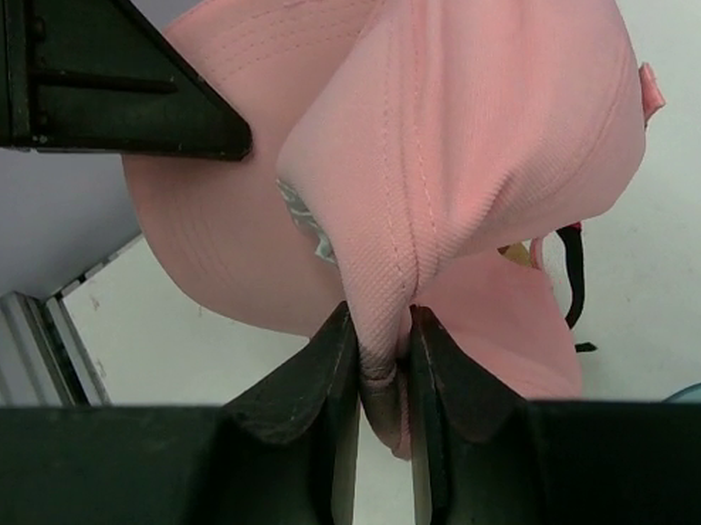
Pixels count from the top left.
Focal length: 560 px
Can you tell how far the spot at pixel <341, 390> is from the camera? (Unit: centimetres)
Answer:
8.9 cm
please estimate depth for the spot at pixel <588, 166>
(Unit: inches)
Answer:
5.7 in
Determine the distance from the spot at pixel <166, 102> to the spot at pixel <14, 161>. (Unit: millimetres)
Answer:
372 mm
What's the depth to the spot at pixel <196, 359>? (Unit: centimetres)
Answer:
52.2 cm
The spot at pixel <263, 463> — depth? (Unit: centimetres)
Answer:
4.6 cm
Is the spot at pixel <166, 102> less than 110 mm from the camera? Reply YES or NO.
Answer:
NO
